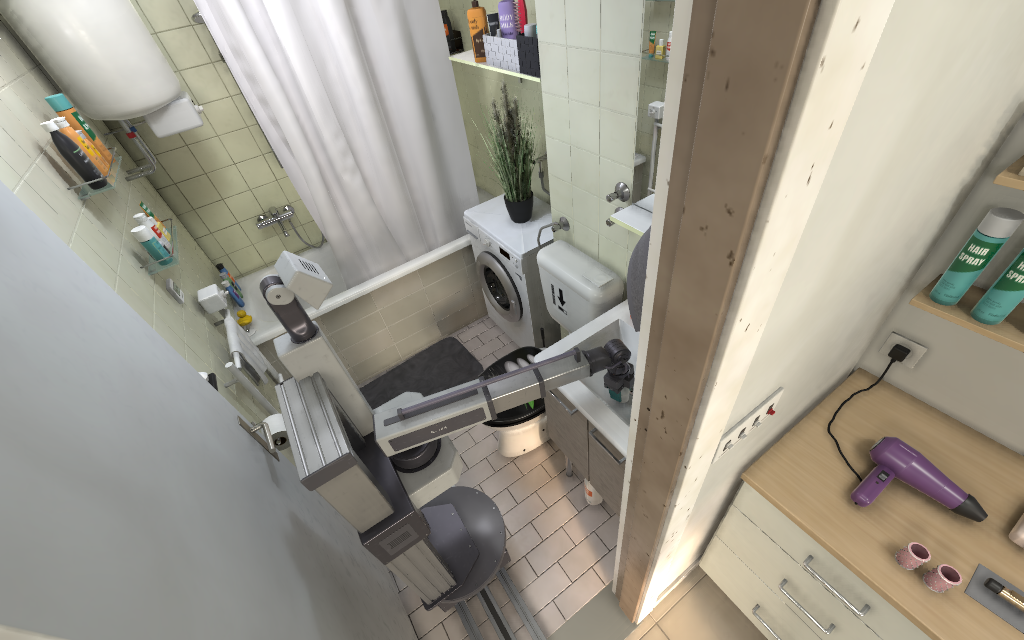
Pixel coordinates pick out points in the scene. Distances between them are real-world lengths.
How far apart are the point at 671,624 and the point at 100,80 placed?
2922mm

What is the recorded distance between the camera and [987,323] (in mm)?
885

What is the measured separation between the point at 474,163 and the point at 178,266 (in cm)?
183.4

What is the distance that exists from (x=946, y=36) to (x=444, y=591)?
184.9cm

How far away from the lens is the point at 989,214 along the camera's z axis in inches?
32.06

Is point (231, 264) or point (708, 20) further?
point (231, 264)

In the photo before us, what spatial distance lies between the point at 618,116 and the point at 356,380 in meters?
2.172

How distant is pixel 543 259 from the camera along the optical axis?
5.761 feet

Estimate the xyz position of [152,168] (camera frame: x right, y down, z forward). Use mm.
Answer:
(-1557, -656, 1809)

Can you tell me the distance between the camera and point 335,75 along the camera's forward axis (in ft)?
5.973

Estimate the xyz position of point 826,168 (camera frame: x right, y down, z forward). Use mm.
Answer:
(306, -147, 406)

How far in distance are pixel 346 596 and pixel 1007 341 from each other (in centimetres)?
167.3

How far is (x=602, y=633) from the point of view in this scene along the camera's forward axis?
63.21 inches

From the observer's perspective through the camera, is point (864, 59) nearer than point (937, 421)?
Yes

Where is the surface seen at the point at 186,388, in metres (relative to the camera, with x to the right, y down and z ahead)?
(-0.732, 0.154, 0.939)

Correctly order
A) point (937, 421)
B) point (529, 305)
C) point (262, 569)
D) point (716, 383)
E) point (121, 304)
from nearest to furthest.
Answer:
point (716, 383)
point (262, 569)
point (121, 304)
point (937, 421)
point (529, 305)

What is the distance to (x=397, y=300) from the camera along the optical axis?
2517 millimetres

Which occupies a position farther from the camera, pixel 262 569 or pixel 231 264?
pixel 231 264

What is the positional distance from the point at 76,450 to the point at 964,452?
1800mm

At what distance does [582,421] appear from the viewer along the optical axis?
1.376m

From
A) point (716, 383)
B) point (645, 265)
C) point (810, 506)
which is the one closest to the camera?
point (716, 383)

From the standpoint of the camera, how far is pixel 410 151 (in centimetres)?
217.1

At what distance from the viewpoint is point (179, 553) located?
23.59 inches
